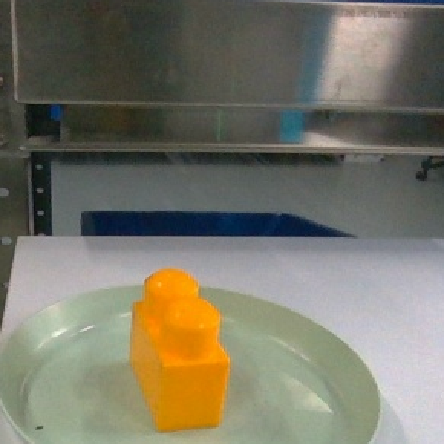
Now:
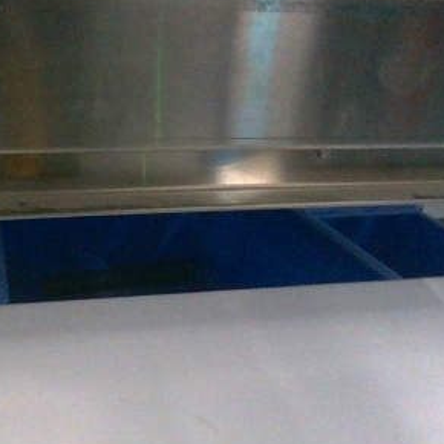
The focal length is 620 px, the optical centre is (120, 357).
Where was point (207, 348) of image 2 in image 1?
[249, 262]
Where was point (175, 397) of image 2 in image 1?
[222, 281]
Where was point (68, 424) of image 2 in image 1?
hidden
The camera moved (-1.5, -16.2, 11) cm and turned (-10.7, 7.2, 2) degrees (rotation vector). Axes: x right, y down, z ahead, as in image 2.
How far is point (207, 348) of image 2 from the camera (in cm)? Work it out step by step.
Match in image 1: (249, 262)
Lens distortion: small
With the camera's turn undone = (249, 262) rotated by (10.7, -7.2, -2) degrees = (168, 138)
Parallax in y = 138 - 348 = -210 px
Pixels from centre = 138 - 357 = -219 px
Depth = (focal length × move down - pixels from centre × move ahead) / parallax = (620 × (-16.2) - (-219) × 11) / (-210) = (-10044 - (-2409)) / (-210) = -7635 / (-210) = 36.4 cm
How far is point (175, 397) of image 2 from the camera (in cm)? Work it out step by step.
Match in image 1: (222, 281)
Lens distortion: small
With the camera's turn undone = (222, 281) rotated by (10.7, -7.2, -2) degrees = (141, 159)
Parallax in y = 159 - 397 = -238 px
Pixels from centre = 159 - 357 = -198 px
Depth = (focal length × move down - pixels from centre × move ahead) / parallax = (620 × (-16.2) - (-198) × 11) / (-238) = (-10044 - (-2178)) / (-238) = -7866 / (-238) = 33.1 cm
